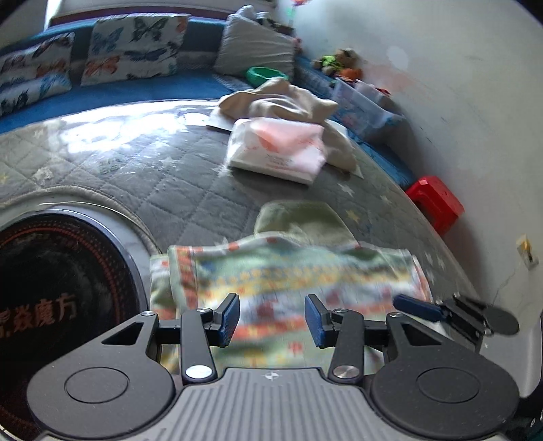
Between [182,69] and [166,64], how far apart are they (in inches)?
6.69

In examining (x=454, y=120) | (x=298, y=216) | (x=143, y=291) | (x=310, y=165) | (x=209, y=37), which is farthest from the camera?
(x=209, y=37)

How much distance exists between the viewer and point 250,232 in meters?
0.266

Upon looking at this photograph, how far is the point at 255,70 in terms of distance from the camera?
1.406m

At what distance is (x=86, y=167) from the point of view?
23.8 cm

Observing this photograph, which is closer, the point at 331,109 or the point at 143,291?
the point at 143,291

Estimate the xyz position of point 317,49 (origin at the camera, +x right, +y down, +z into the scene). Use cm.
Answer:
(36.9, -158.6, 165.9)

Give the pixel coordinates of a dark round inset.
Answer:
[57, 277]

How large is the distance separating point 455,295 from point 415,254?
154 millimetres

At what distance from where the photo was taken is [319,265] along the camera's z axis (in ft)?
0.780

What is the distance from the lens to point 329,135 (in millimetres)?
431

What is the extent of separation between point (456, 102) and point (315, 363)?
161.3 centimetres

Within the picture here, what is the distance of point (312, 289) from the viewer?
21.7 centimetres

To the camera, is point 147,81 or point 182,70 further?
point 182,70

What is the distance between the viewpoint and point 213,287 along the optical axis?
0.196 metres

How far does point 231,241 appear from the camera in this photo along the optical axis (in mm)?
251

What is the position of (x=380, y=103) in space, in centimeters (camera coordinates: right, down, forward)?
(63.9, -80.6, 125.4)

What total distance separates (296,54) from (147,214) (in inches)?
84.92
